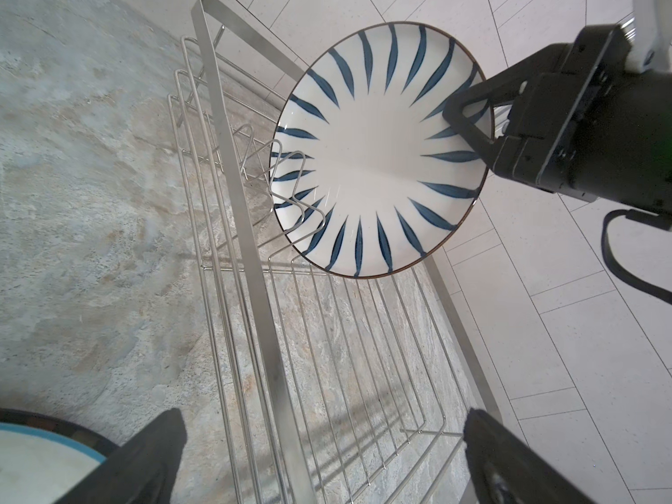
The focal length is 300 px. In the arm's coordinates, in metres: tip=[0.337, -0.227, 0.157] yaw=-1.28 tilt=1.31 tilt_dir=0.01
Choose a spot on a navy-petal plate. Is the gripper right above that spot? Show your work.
Navy-petal plate: at (378, 163)
Spot straight below the gripper: (133, 480)
Error right in the image ≈ 0.067 m
Error up in the image ≈ 0.207 m
Image right, in the arm's axes = (cos(yaw), sin(yaw)) = (cos(-1.28), sin(-1.28)) = (0.287, -0.958)
Image up, in the arm's axes = (-sin(yaw), cos(yaw)) = (0.958, 0.287)
Move = error right · image right + error up · image up = 0.067 · (0.287, -0.958) + 0.207 · (0.958, 0.287) = (0.218, -0.005) m
New position = tip + move = (0.337, -0.227) + (0.218, -0.005) = (0.555, -0.232) m
Length of the move = √(0.218² + (-0.005)²) = 0.218 m
Lined up (within 0.02 m)? 0.218 ≥ 0.02, so no
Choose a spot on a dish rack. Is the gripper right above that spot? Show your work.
Dish rack: at (351, 380)
Spot straight below the gripper: (133, 480)
Error right in the image ≈ 0.204 m
Error up in the image ≈ 0.105 m
Image right, in the arm's axes = (cos(yaw), sin(yaw)) = (cos(-1.28), sin(-1.28)) = (0.287, -0.958)
Image up, in the arm's axes = (-sin(yaw), cos(yaw)) = (0.958, 0.287)
Move = error right · image right + error up · image up = 0.204 · (0.287, -0.958) + 0.105 · (0.958, 0.287) = (0.159, -0.165) m
New position = tip + move = (0.337, -0.227) + (0.159, -0.165) = (0.496, -0.392) m
Length of the move = √(0.159² + (-0.165)²) = 0.229 m
Lined up (within 0.02 m)? 0.229 ≥ 0.02, so no
